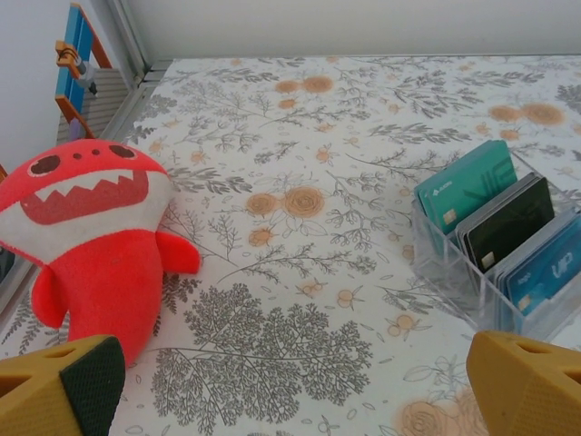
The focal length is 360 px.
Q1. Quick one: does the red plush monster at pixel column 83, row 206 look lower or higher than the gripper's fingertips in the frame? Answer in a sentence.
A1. In the frame, the red plush monster at pixel column 83, row 206 appears higher than the gripper's fingertips.

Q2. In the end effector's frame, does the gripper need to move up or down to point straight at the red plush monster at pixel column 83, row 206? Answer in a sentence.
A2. For pointing at the red plush monster at pixel column 83, row 206, the required vertical shift in the gripper's own frame is down.

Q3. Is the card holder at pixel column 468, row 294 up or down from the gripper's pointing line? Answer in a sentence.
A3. In the tool frame, pointing straight at the card holder at pixel column 468, row 294 requires the gripper to move down.

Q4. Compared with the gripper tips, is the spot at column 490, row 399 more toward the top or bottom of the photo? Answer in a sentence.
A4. The spot at column 490, row 399 is closer to the bottom edge than the gripper tips.

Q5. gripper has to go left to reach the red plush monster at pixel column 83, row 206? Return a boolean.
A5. true

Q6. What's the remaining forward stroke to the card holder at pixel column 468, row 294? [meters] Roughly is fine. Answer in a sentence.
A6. The gripper's remaining advance to be level with the card holder at pixel column 468, row 294 is 0.13 meters.

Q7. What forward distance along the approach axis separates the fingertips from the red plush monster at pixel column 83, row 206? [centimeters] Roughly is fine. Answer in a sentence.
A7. The forward distance from the fingertips along the gripper's pointing direction to the red plush monster at pixel column 83, row 206 is 16 centimeters.

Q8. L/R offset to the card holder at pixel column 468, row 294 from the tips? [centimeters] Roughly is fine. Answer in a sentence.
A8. The arm's lateral step to align the jaws with the card holder at pixel column 468, row 294 is 12 centimeters to the right.

